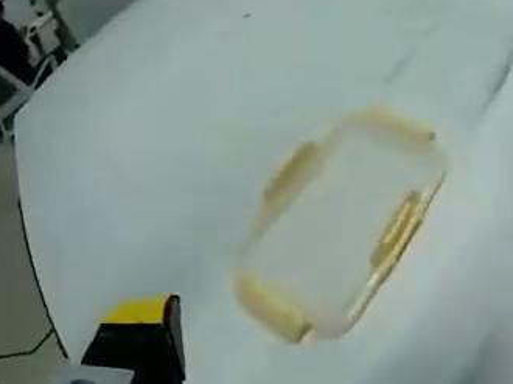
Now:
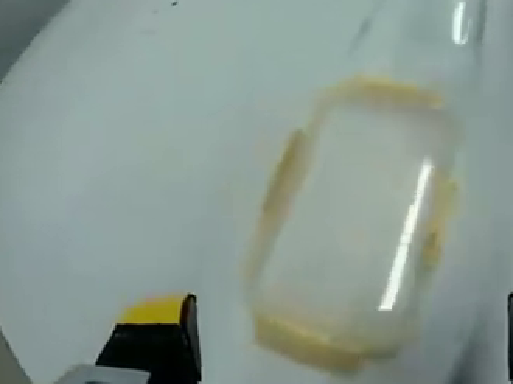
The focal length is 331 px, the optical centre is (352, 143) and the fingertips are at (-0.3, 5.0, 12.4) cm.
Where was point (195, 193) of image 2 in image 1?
[221, 179]
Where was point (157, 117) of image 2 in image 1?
[210, 108]
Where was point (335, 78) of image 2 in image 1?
[366, 102]
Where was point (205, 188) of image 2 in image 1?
[230, 176]
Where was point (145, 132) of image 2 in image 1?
[196, 119]
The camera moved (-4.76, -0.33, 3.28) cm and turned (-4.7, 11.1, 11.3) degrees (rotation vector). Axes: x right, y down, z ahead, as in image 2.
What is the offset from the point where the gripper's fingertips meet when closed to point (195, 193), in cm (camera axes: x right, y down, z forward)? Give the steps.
In image 1: (221, 179)
Lens distortion: too large to triangulate
Depth by eye ≈ 22.9 cm
Right of the camera ≈ -12.0 cm
Down from the camera ≈ 3.8 cm
Offset = (right, down, depth) − fingertips = (-12.0, 3.8, 22.9) − (-0.3, 5.0, 12.4) = (-11.7, -1.2, 10.5) cm
If I closed now, would that point be between the fingertips? no
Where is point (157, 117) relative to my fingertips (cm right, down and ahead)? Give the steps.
In image 1: (210, 108)
Lens distortion: too large to triangulate
Depth by eye ≈ 27.7 cm
Right of the camera ≈ -18.7 cm
Down from the camera ≈ -2.5 cm
Offset = (right, down, depth) − fingertips = (-18.7, -2.5, 27.7) − (-0.3, 5.0, 12.4) = (-18.4, -7.5, 15.3) cm
If I closed now, would that point be between the fingertips? no
